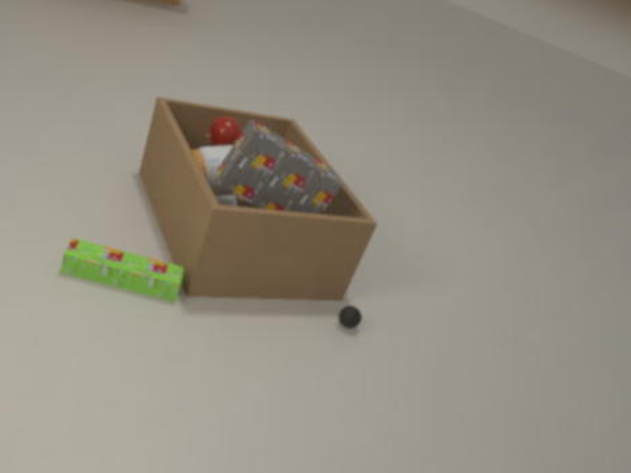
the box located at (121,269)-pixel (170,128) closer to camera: the box located at (121,269)
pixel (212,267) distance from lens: 108.4 cm
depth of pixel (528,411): 116.2 cm
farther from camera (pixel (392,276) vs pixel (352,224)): pixel (392,276)
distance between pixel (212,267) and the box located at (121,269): 14.2 cm
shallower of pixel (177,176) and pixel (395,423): pixel (395,423)
